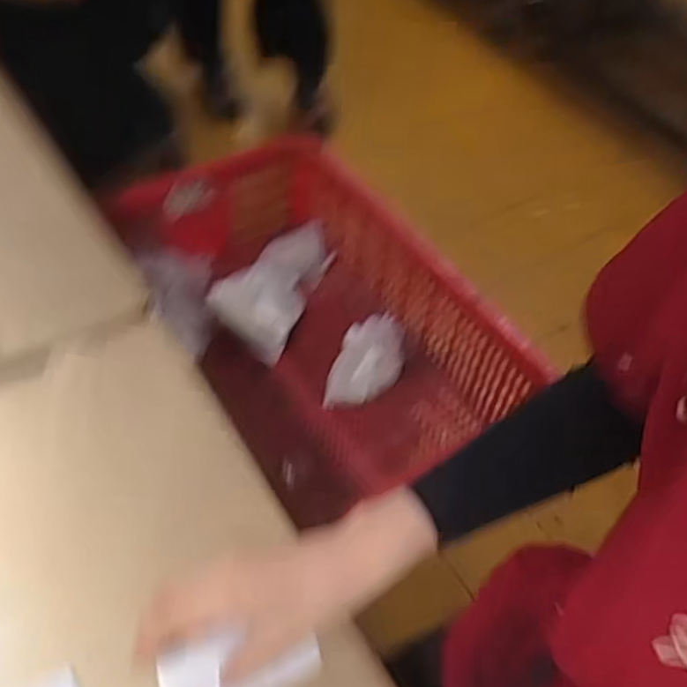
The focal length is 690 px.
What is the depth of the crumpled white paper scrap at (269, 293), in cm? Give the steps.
Endpoints: (322, 226), (226, 326)
True span: about 22.0 cm
Span in pixels = sqrt((322 - 226)^2 + (326 - 226)^2) = 139 px
Depth = focal length * true span / span in pixels = 690 * 22.0 / 139 = 109.2 cm
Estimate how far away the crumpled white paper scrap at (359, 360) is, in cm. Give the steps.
Endpoints: (386, 313), (348, 407)
True span: about 14.9 cm
Span in pixels = sqrt((386 - 348)^2 + (407 - 313)^2) = 101 px
Depth = focal length * true span / span in pixels = 690 * 14.9 / 101 = 101.8 cm
